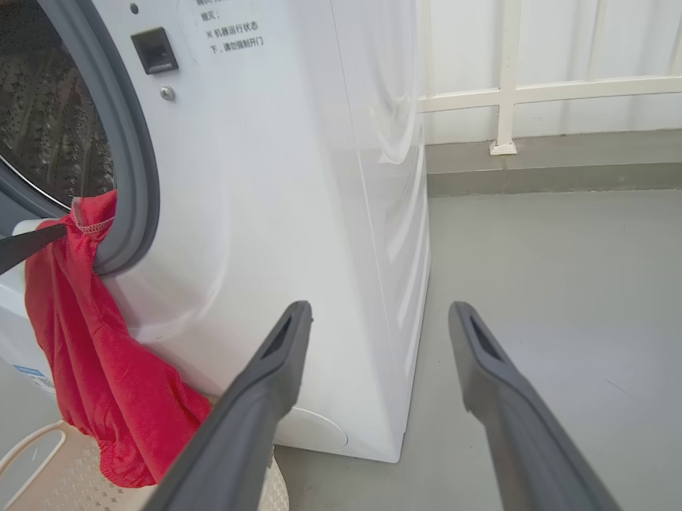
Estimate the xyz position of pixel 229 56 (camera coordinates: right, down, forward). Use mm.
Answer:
(-55, -98, 181)

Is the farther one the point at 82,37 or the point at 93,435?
the point at 93,435

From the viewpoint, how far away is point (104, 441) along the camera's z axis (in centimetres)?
37.4

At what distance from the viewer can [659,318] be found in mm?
511

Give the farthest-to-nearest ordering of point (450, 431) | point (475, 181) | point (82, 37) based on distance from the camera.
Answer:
point (475, 181) → point (450, 431) → point (82, 37)

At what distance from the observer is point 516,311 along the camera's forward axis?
0.593 meters

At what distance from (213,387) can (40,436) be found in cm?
21.0

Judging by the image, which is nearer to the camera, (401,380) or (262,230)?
(262,230)

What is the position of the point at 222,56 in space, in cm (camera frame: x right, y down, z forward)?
(-5.8, -9.8, 18.2)

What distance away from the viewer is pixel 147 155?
0.839 feet

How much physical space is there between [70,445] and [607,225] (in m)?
1.037

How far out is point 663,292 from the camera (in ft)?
1.812

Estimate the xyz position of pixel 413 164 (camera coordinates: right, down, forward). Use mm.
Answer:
(102, -129, 495)

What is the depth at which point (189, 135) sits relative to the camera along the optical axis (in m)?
0.234

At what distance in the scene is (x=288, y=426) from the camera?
0.403 meters

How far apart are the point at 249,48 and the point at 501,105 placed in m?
0.985

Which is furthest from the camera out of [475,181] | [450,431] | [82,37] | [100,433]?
[475,181]

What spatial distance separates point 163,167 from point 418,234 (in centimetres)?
37.9

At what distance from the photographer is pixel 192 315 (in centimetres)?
33.2

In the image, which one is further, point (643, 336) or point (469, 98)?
point (469, 98)

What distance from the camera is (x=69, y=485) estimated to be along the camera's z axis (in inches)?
16.07

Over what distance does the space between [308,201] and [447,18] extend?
978 millimetres

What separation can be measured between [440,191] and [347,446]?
79.4 centimetres
